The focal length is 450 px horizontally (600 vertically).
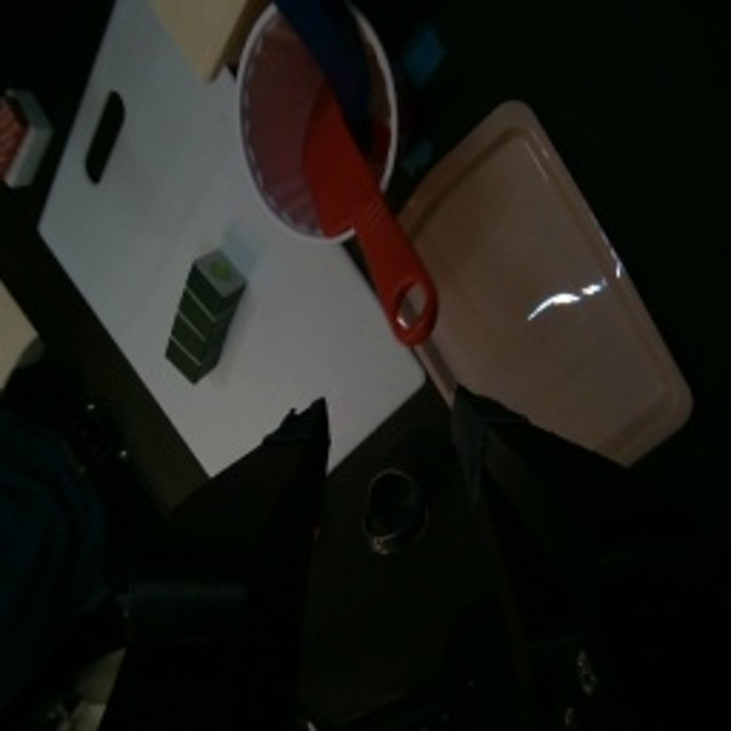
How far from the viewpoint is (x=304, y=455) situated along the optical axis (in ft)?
0.376

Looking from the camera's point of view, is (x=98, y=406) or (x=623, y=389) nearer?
(x=623, y=389)

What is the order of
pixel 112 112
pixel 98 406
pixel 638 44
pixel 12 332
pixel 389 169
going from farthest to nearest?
pixel 12 332 → pixel 98 406 → pixel 112 112 → pixel 638 44 → pixel 389 169

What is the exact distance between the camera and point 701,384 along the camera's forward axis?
32.1 cm

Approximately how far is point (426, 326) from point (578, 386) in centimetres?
21.1

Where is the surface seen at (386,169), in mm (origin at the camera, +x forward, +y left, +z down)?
(249, -10, -82)

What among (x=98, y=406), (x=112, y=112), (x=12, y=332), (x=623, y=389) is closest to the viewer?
(x=623, y=389)

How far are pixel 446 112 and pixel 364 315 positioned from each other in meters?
0.140

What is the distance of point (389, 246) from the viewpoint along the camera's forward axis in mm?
216

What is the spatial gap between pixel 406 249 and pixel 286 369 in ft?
0.833

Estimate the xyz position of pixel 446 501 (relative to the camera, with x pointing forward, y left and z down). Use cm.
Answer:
(41.8, -7.3, 9.4)

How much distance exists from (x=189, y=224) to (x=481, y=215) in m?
0.274

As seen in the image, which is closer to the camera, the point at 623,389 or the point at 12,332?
the point at 623,389

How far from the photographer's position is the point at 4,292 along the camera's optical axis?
623 millimetres

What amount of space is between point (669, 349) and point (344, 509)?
30.8 centimetres

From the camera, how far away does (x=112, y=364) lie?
0.519 m

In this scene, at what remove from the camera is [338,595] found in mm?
503

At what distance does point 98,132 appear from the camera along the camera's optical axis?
1.428 ft

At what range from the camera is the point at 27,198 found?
0.494 metres

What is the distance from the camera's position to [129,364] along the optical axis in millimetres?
511

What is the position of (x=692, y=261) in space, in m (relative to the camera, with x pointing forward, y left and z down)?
(0.301, -0.221, -0.054)

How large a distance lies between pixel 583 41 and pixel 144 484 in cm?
57.3

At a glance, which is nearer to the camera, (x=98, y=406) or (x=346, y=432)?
(x=346, y=432)
